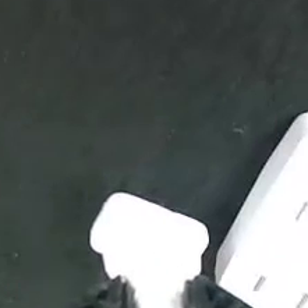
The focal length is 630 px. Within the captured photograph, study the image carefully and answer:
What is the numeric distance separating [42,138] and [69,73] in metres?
0.019

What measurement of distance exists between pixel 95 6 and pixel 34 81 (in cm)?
2.4

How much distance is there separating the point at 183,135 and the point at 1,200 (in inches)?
2.11

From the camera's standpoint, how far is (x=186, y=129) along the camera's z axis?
0.522ft

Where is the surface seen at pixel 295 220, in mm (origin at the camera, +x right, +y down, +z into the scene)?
(34, 16, 148)

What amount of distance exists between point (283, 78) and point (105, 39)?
4.3 centimetres

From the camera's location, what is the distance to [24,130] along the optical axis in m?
0.165

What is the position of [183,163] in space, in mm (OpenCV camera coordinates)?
(8, 3, 163)

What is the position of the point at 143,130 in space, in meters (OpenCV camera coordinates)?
(-0.003, -0.006, 0.161)

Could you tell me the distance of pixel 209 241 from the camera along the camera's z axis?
0.172 metres

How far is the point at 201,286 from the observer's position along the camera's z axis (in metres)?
0.128

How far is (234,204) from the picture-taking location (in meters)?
0.166

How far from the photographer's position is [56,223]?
176 millimetres

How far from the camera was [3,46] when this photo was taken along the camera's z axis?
157mm

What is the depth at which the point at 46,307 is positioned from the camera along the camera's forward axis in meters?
0.188

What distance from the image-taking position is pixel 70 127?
0.163 m
